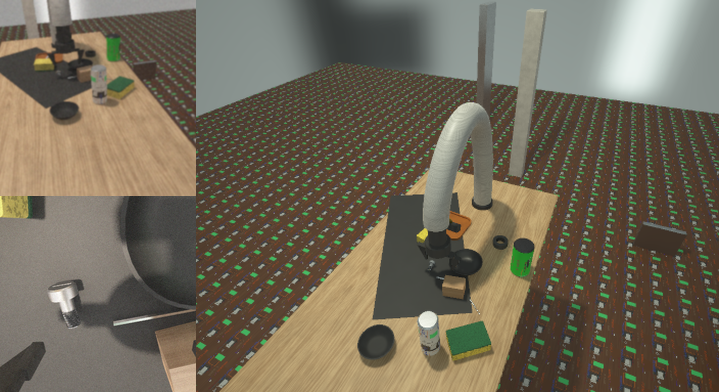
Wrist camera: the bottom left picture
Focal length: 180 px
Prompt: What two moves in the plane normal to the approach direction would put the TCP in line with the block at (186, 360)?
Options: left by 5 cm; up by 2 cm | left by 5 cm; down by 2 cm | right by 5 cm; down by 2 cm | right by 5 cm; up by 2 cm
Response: right by 5 cm; down by 2 cm

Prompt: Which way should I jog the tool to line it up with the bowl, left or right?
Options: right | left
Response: right

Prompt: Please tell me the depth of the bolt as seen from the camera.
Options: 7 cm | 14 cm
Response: 14 cm

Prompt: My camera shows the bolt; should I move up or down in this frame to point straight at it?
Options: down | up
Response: up

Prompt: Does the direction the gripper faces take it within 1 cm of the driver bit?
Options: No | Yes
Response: No

